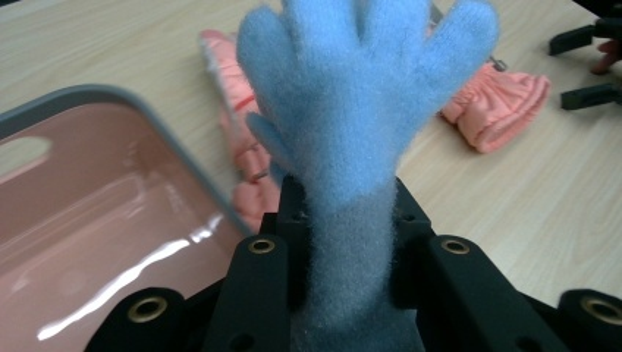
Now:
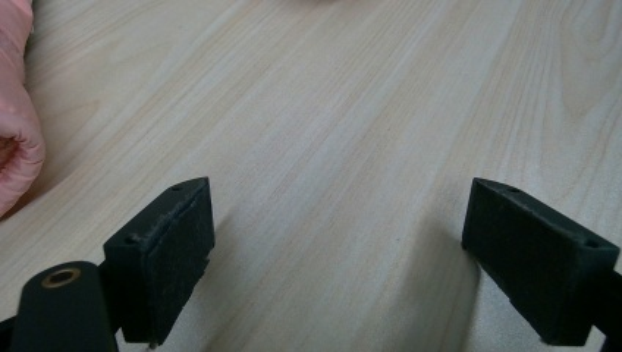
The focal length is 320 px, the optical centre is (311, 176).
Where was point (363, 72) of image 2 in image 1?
[480, 207]
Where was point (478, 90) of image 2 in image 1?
[533, 234]
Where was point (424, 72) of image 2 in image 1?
[509, 216]
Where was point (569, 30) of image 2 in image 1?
[587, 212]
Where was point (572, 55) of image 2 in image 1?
[584, 227]
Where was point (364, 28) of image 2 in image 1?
[484, 180]
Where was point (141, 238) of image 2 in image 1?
on the gripper
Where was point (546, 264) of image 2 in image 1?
on the gripper
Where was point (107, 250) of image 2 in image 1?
on the gripper
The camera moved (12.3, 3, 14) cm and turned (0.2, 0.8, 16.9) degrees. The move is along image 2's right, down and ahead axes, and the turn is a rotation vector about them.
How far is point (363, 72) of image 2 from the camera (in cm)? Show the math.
Same point in image 1: (480, 207)
Lens distortion: small
With the camera's turn undone = (480, 207) rotated by (-0.2, -0.8, -16.9) degrees = (476, 158)
Disparity in x = 476 - 363 = 113 px
Pixels from centre = 476 - 311 = 165 px
Depth = (focal length * move right - pixels from centre * move ahead) / disparity = (320 * 12.3 - 165 * 14) / 113 = (3936 - 2310) / 113 = 1626 / 113 = 14.4 cm
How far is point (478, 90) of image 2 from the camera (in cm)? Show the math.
Same point in image 1: (533, 234)
Lens distortion: small
With the camera's turn undone = (533, 234) rotated by (-0.2, -0.8, -16.9) degrees = (534, 169)
Disparity in y = 169 - 90 = 79 px
Pixels from centre = 169 - 176 = -7 px
Depth = (focal length * move down - pixels from centre * move ahead) / disparity = (320 * 3 - (-7) * 14) / 79 = (960 - (-98)) / 79 = 1058 / 79 = 13.4 cm
